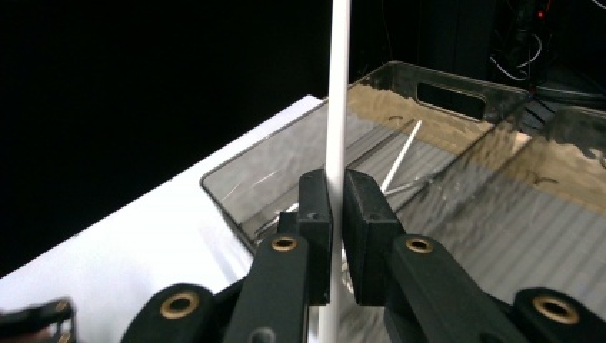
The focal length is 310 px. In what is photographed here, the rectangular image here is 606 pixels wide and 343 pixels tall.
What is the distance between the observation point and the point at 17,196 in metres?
0.473

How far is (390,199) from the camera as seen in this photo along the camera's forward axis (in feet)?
1.002

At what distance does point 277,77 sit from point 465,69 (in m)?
0.851

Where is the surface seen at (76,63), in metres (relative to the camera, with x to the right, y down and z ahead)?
(-0.342, -0.163, 0.466)

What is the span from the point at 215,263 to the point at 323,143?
6.77 inches

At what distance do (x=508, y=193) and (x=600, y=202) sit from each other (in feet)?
0.252

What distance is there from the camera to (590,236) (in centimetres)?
23.5

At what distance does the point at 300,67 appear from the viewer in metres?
0.744

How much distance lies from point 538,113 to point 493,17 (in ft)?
1.877

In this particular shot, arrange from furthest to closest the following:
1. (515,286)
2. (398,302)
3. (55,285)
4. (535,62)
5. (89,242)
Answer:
(535,62) → (89,242) → (55,285) → (515,286) → (398,302)

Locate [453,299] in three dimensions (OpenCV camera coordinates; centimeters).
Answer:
(2.6, 2.2, 5.4)

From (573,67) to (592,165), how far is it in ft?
4.699

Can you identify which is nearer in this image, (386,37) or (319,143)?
(319,143)

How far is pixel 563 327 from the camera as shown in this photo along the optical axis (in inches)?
2.00

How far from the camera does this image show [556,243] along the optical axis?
237 mm

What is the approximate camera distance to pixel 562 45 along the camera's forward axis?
1.290 metres

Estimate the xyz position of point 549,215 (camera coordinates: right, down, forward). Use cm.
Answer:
(20.5, 3.6, 25.6)

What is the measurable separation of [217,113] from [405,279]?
626 mm

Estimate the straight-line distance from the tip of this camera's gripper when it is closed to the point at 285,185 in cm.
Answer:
23.4

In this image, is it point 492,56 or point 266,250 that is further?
point 492,56

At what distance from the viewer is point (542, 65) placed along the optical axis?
1286 mm

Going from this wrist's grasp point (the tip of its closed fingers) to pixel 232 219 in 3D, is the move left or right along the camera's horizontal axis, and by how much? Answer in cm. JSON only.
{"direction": "left", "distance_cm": 6.2}

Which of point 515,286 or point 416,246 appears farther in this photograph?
point 515,286

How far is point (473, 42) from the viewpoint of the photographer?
3.633 ft

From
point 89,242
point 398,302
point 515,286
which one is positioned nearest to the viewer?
point 398,302

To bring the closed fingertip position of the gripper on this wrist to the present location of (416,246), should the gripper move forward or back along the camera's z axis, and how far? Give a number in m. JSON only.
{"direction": "back", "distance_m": 0.042}

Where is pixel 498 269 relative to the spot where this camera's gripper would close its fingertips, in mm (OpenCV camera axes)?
(139, 68, 121)
